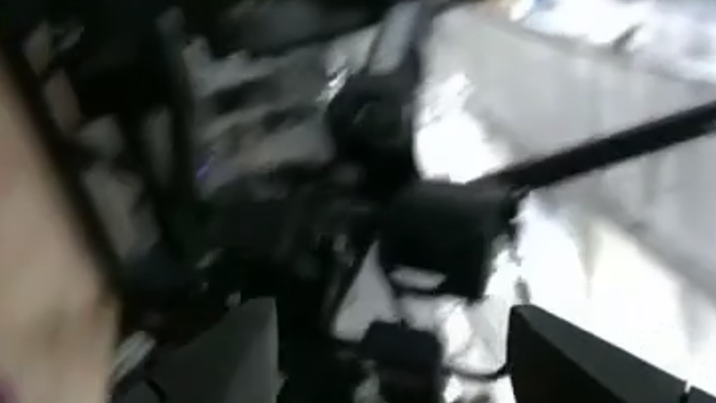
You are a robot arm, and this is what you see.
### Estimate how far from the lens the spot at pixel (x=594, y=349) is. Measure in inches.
3.4 in

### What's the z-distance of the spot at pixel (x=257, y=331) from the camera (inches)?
3.5 in

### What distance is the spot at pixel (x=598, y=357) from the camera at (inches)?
3.3 in

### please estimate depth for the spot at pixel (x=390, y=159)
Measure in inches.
17.1 in

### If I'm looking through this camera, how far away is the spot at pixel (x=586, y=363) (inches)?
3.3 in

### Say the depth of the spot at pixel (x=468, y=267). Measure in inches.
14.3 in

